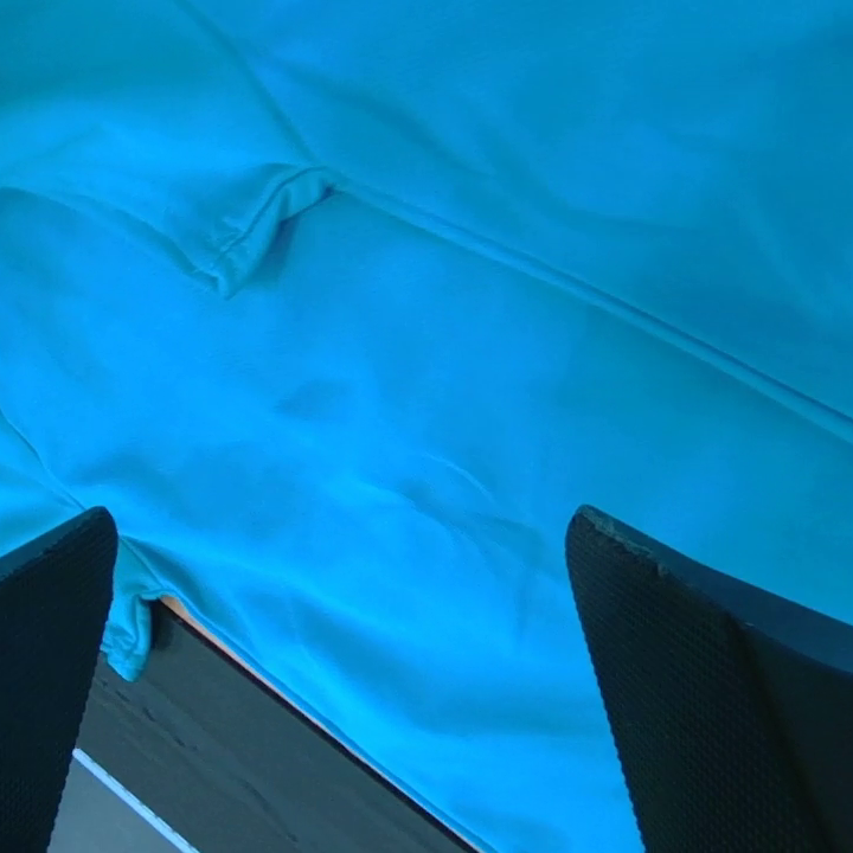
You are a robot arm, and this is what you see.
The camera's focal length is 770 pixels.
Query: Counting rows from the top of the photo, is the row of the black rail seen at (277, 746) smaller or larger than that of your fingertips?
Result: Larger.
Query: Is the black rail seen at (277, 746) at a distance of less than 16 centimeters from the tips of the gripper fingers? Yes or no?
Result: No.
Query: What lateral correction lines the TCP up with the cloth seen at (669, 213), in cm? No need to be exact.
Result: 8 centimeters to the right.
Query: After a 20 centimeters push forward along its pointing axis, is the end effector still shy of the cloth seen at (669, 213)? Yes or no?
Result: No.
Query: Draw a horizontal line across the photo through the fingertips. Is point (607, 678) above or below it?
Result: Below.
